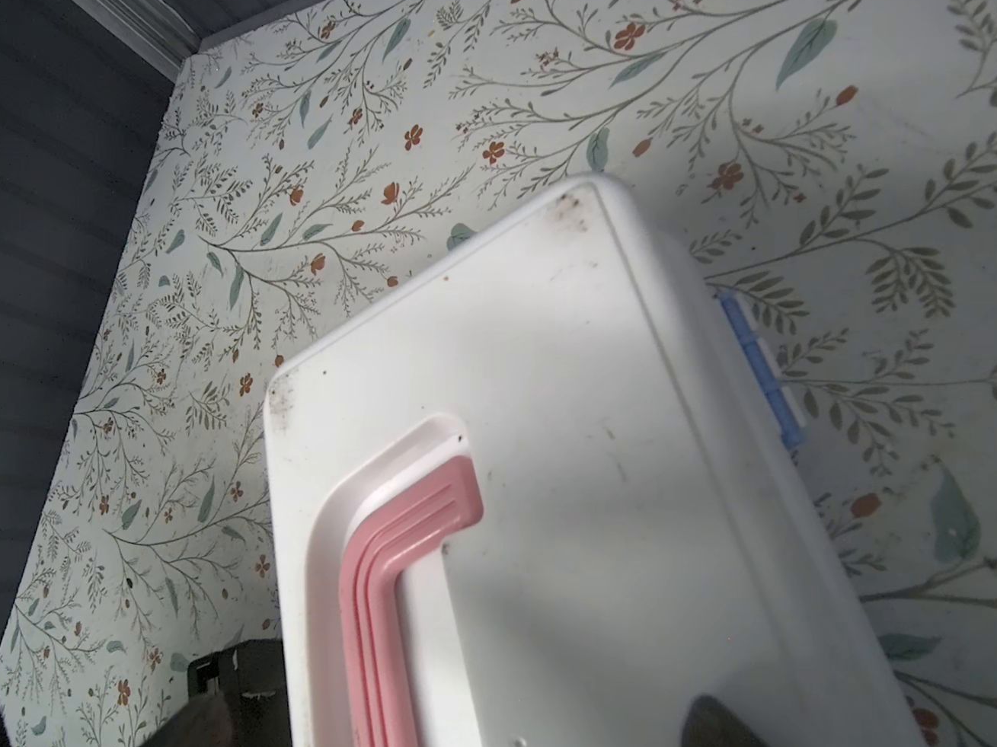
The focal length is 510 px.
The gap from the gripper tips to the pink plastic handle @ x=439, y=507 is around 54 mm.
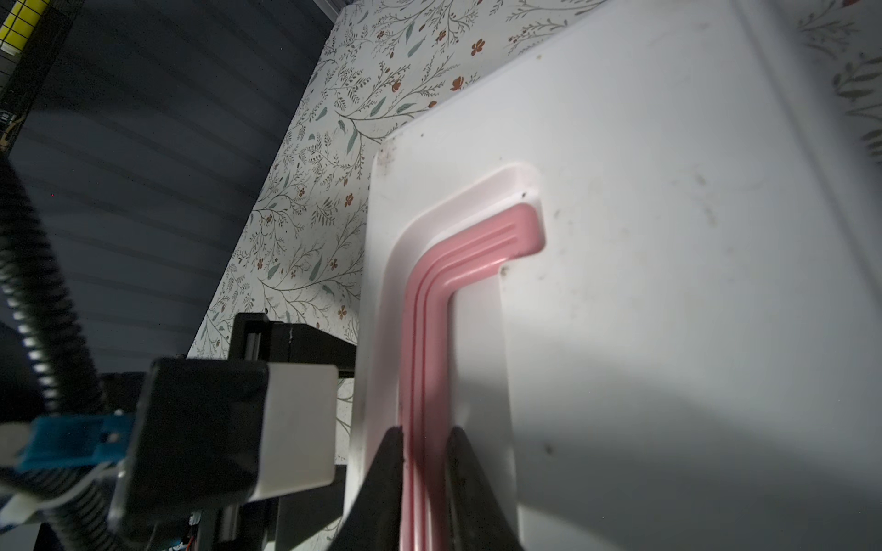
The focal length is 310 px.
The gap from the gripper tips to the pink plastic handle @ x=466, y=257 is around 58 mm.
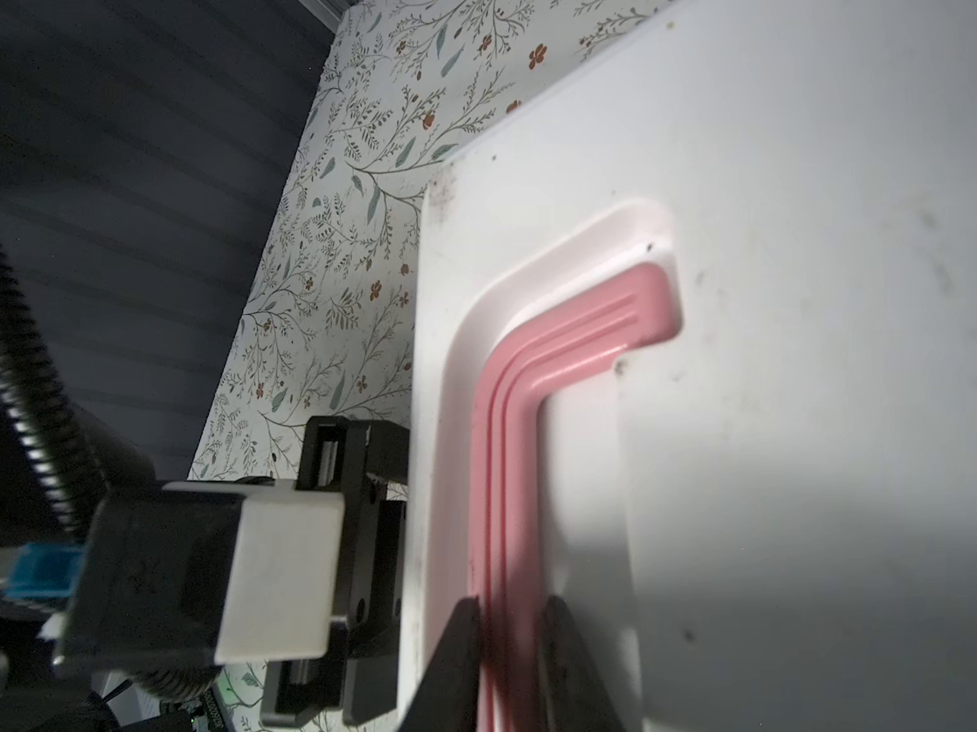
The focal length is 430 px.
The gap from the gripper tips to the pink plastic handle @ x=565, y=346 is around 59 mm.
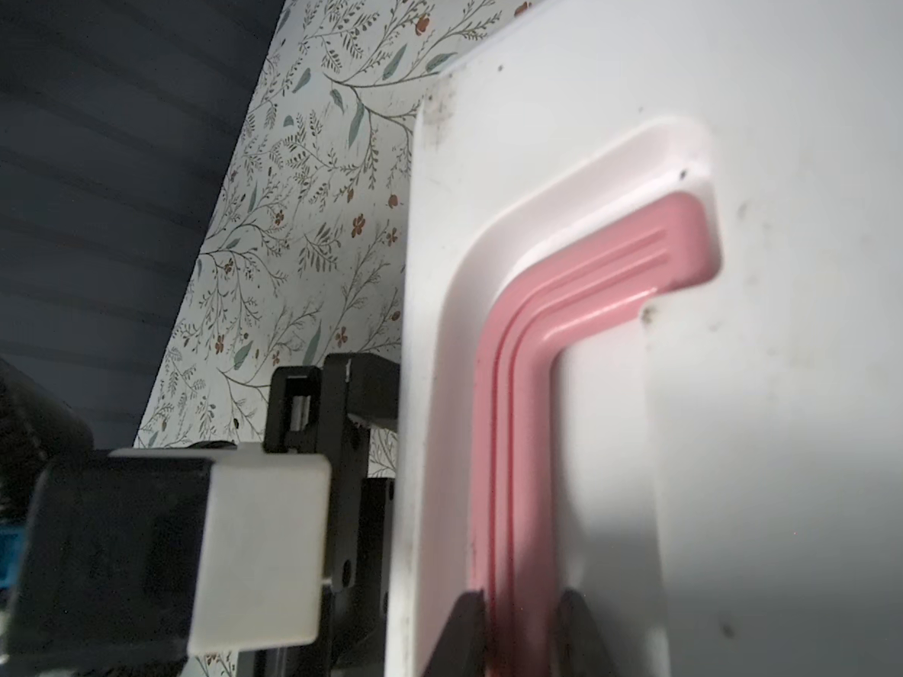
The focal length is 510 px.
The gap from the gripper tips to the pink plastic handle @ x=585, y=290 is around 59 mm.
